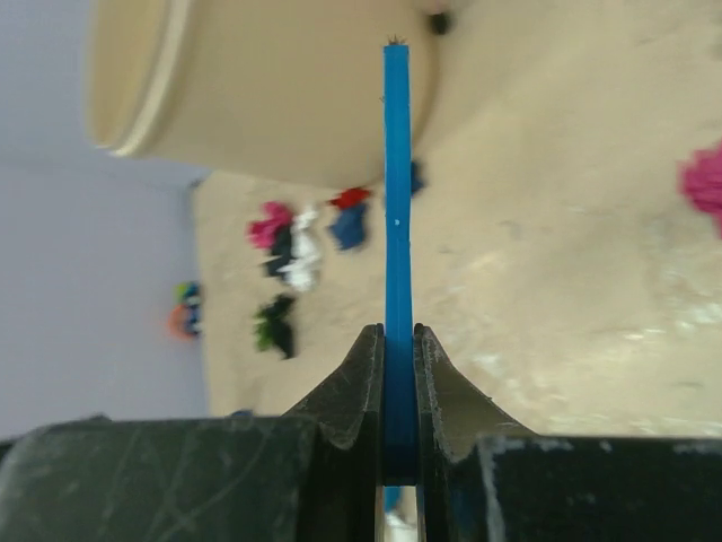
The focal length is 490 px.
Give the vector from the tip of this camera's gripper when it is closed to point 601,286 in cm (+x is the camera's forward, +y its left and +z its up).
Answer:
(17.2, -15.2, 1.8)

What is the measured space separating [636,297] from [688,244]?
0.147ft

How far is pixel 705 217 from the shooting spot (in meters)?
0.273

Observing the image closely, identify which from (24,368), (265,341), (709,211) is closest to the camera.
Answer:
(709,211)

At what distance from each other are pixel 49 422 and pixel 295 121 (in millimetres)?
628

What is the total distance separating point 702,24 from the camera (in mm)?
283

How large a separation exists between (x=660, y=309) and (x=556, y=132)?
0.491 ft

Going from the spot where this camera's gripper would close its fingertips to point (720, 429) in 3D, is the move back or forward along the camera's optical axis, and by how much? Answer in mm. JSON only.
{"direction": "forward", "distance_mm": 111}

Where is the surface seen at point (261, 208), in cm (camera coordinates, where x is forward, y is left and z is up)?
(71.6, 14.1, 8.9)

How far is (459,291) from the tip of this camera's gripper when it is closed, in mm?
281

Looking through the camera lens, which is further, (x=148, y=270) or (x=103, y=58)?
(x=148, y=270)

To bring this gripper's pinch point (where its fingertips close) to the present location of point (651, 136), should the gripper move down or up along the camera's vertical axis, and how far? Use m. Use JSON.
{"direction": "up", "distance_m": 0.116}

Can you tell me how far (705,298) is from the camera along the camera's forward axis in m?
0.270

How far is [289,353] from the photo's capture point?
61.5 centimetres

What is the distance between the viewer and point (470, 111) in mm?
424

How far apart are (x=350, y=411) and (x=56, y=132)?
2.901ft

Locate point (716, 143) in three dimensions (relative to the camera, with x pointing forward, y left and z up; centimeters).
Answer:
(27.1, -21.1, 7.5)

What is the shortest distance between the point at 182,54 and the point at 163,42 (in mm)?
12

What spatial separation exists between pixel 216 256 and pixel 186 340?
0.181 meters

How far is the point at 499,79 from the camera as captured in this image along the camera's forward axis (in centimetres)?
40.2

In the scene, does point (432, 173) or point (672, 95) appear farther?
point (432, 173)

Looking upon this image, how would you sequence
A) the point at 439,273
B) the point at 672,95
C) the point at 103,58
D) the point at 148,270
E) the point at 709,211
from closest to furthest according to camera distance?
1. the point at 709,211
2. the point at 672,95
3. the point at 439,273
4. the point at 103,58
5. the point at 148,270

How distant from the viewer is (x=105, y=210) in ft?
2.973

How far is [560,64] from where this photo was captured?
0.358 m

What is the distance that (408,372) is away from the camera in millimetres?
111

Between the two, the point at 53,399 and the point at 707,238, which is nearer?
the point at 707,238

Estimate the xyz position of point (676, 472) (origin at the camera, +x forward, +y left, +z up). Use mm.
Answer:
(31, -21, -14)
